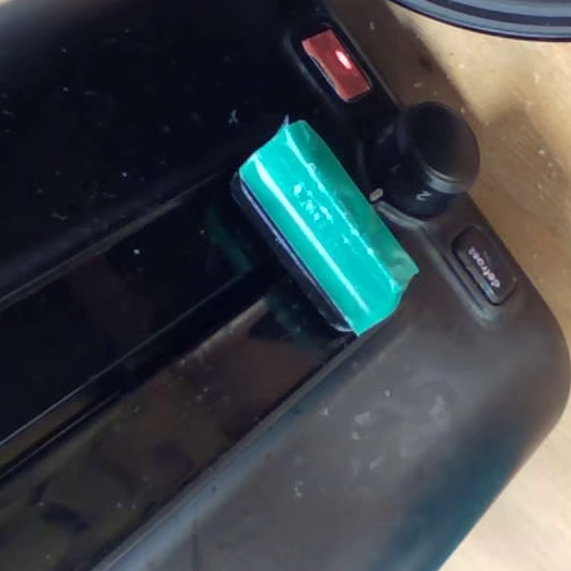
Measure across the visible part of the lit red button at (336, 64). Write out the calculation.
True size ≈ 2.0 cm
Endpoints: (314, 34), (361, 96)
Size in pixels = √((361 - 314)² + (96 - 34)²) = 78 px
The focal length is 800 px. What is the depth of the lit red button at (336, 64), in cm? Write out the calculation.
Distance from the camera = focal length × true size / size in pixels = 800 × 2.0 / 78 = 20.5 cm
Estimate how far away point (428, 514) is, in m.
0.20
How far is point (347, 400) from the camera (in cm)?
19.3
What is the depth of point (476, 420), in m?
0.21
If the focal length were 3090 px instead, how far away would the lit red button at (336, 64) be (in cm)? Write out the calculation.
Distance from the camera = focal length × true size / size in pixels = 3090 × 2.0 / 78 = 79.2 cm
